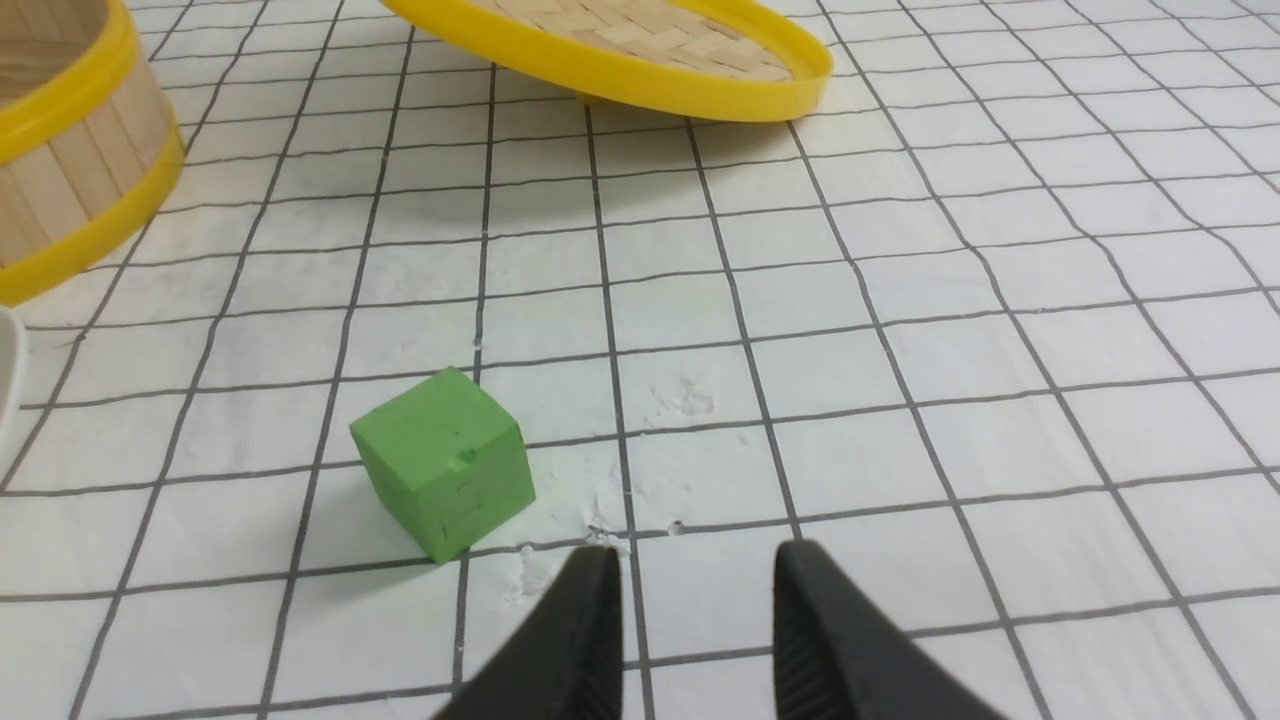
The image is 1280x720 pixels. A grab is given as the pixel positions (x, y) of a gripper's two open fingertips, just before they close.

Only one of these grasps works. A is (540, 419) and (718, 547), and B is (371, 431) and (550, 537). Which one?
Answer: B

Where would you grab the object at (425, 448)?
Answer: [[364, 542], [529, 432]]

